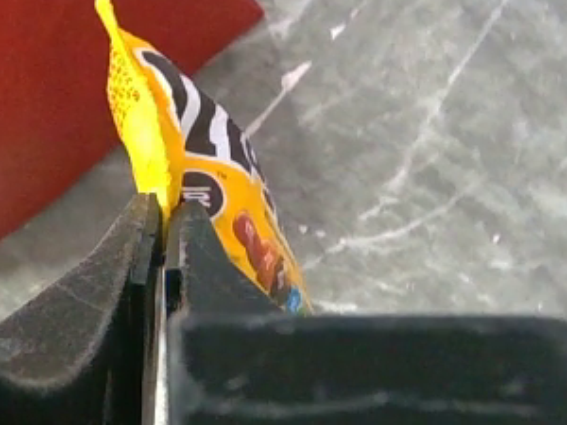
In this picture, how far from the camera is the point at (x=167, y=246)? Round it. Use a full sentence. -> Along the camera's viewing axis, the point at (x=167, y=246) is 5in out.
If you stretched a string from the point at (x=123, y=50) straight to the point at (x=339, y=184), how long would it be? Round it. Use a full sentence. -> The segment joining the point at (x=123, y=50) and the point at (x=339, y=184) has a length of 10in.
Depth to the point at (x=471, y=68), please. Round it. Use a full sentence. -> Relative to the camera, the point at (x=471, y=68) sits at a depth of 15in.
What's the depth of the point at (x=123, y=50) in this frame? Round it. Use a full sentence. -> The point at (x=123, y=50) sits 6in from the camera.
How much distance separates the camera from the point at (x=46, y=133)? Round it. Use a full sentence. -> Seen from the camera, the point at (x=46, y=133) lies at a depth of 15in.
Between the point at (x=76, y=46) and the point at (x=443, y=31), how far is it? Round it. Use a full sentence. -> Going straight from the point at (x=443, y=31) to the point at (x=76, y=46) covers 8in.
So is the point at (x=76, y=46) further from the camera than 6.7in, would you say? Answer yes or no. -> yes
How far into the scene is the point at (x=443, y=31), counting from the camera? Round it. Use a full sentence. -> Seen from the camera, the point at (x=443, y=31) lies at a depth of 16in.
